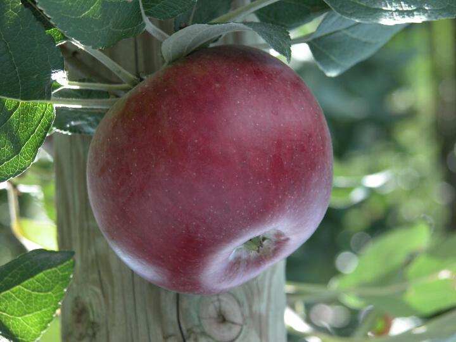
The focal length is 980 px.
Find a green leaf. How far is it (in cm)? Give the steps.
Position in the image: (215, 31)
Edges: (163, 42), (288, 33)
Size in the image = sqrt((288 - 163)^2 + (42 - 33)^2) = 125 px
Real size: about 4.1 cm
Distance = focal length * real size / size in the image = 980 * 4.1 / 125 = 32.1 cm
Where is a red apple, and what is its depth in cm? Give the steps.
Position in the image: (211, 169)
Edges: (120, 256), (302, 82)
Size in the image = sqrt((302 - 120)^2 + (256 - 82)^2) = 252 px
Real size: about 8.0 cm
Distance = focal length * real size / size in the image = 980 * 8.0 / 252 = 31.1 cm
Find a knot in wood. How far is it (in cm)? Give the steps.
Position in the image: (221, 316)
Edges: (211, 296), (232, 341)
Size in the image = sqrt((232 - 211)^2 + (341 - 296)^2) = 50 px
Real size: about 1.9 cm
Distance = focal length * real size / size in the image = 980 * 1.9 / 50 = 37.2 cm
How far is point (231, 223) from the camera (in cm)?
30.6
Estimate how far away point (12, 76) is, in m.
0.312
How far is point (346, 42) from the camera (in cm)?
38.2
